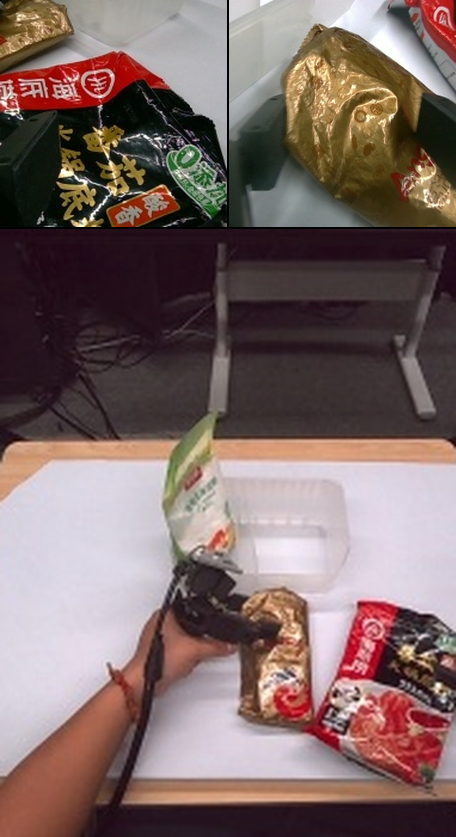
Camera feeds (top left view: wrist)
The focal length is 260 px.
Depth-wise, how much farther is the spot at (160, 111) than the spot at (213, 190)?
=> 1.4 inches
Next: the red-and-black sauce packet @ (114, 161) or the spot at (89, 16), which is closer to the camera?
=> The red-and-black sauce packet @ (114, 161)
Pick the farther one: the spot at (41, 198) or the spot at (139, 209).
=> The spot at (139, 209)
